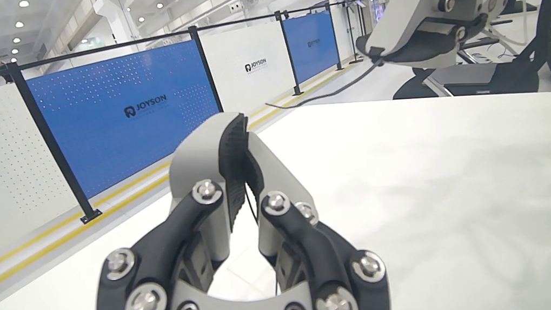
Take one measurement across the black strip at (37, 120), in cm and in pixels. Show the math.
Actual size ≈ 113.7 cm
Edges: (7, 66), (92, 218)
Size in the image = √((92 − 7)² + (218 − 66)²) = 174 px
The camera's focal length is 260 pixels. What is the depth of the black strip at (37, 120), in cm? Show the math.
Depth = focal length × actual size ÷ size in the image = 260 × 113.7 ÷ 174 = 169.9 cm
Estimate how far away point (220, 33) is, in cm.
272.5
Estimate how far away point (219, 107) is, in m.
2.747
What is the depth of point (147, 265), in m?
0.070
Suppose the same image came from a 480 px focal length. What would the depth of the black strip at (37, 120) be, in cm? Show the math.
Depth = focal length × actual size ÷ size in the image = 480 × 113.7 ÷ 174 = 313.7 cm
